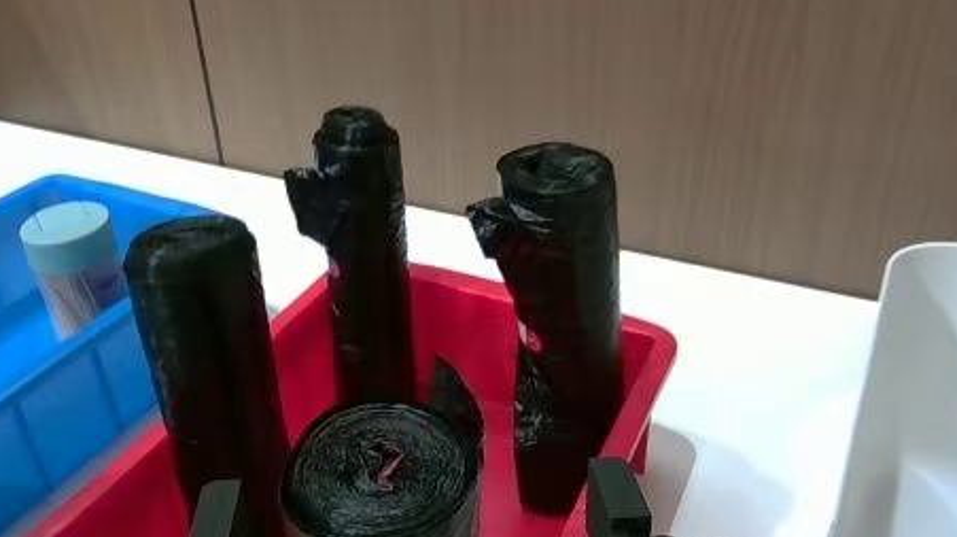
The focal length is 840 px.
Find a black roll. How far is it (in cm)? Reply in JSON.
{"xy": [192, 268], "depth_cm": 27.3}
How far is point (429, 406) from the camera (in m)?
0.203
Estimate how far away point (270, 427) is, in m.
0.313
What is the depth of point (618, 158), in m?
0.548
